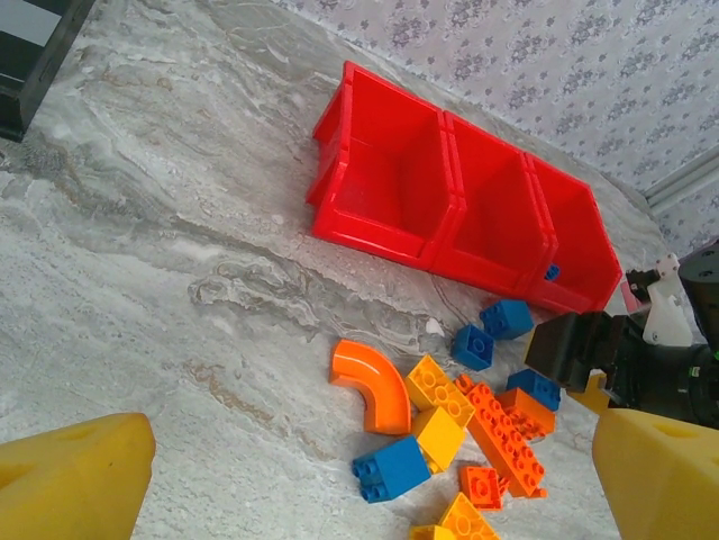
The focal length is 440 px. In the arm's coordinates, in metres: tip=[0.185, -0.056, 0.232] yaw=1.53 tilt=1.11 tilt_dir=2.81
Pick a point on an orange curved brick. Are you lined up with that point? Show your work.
Orange curved brick: at (373, 386)
Spot straight below the gripper: (183, 515)
Offset right in the image ≈ 0.119 m
Offset up in the image ≈ 0.093 m
Image right, in the arm's axes = (cos(yaw), sin(yaw)) = (cos(1.53), sin(1.53)) = (0.041, 0.999)
Image up, in the arm's axes = (-sin(yaw), cos(yaw)) = (-0.999, 0.041)
Move = offset right · image right + offset up · image up = 0.119 · (0.041, 0.999) + 0.093 · (-0.999, 0.041) = (-0.088, 0.123) m
Goal = tip + move = (0.185, -0.056) + (-0.088, 0.123) = (0.097, 0.067) m
Length of the move = √((-0.088)² + 0.123²) = 0.151 m
Lined up (within 0.02 m)? 0.151 ≥ 0.02, so no
